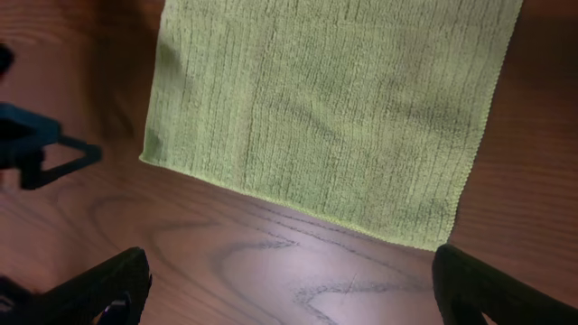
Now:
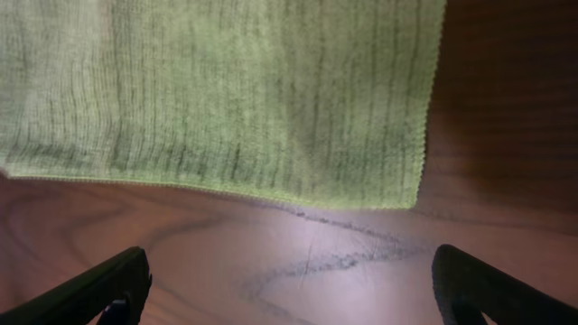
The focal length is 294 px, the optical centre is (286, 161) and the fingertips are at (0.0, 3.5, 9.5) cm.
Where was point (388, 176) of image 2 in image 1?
[430, 230]
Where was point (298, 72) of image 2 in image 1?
[382, 152]
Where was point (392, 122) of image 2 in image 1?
[437, 197]
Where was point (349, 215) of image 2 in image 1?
[387, 256]
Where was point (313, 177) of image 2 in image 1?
[379, 221]
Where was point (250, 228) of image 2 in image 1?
[313, 254]
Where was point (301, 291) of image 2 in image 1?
[342, 303]
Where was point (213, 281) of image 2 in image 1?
[274, 287]
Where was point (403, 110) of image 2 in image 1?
[445, 191]
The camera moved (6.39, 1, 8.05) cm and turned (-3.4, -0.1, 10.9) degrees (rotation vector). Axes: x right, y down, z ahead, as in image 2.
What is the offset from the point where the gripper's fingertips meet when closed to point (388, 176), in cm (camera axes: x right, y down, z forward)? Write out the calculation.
In image 1: (430, 230)
Lens distortion: small
With the camera's turn undone = (430, 230) rotated by (3.4, 0.1, -10.9) degrees = (438, 184)
Shift in x = 438 - 388 = 50 px
Pixels from centre = 438 - 286 = 152 px
Depth = (focal length × move right - pixels from centre × move ahead) / shift = (294 × 6.39 - 152 × 8.05) / 50 = (1878.66 - 1223.6) / 50 = 655.06 / 50 = 13.1 cm
Right of the camera = (x - centre x) × depth / focal length = (388 - 286) × 13.1 / 294 = 4.5 cm
Down from the camera = (y - centre y) × depth / focal length = (176 - 161) × 13.1 / 294 = 0.7 cm
From the fingertips = (right, down, depth) - fingertips = (4.5, 0.7, 13.1) - (0.0, 3.5, 9.5) = (4.5, -2.8, 3.6) cm
Would the fingertips close on that exact spot? no
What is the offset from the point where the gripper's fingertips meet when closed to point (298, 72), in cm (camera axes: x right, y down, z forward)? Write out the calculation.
In image 1: (382, 152)
Lens distortion: small
With the camera's turn undone = (382, 152) rotated by (3.4, 0.1, -10.9) degrees = (378, 116)
Shift in x = 378 - 298 = 80 px
Pixels from centre = 378 - 286 = 92 px
Depth = (focal length × move right - pixels from centre × move ahead) / shift = (294 × 6.39 - 92 × 8.05) / 80 = (1878.66 - 740.6) / 80 = 1138.06 / 80 = 14.2 cm
Right of the camera = (x - centre x) × depth / focal length = (298 - 286) × 14.2 / 294 = 0.6 cm
Down from the camera = (y - centre y) × depth / focal length = (72 - 161) × 14.2 / 294 = -4.3 cm
From the fingertips = (right, down, depth) - fingertips = (0.6, -4.3, 14.2) - (0.0, 3.5, 9.5) = (0.6, -7.8, 4.7) cm
Would the fingertips close on that exact spot? no
